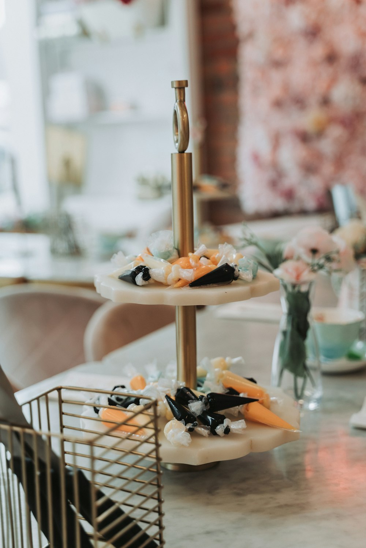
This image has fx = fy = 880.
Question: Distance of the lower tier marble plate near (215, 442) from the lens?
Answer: It's 97.6cm away.

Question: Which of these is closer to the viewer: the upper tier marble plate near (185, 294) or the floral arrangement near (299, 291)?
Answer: The upper tier marble plate sits closer.

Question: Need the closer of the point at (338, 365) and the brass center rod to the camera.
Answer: I'd say the brass center rod.

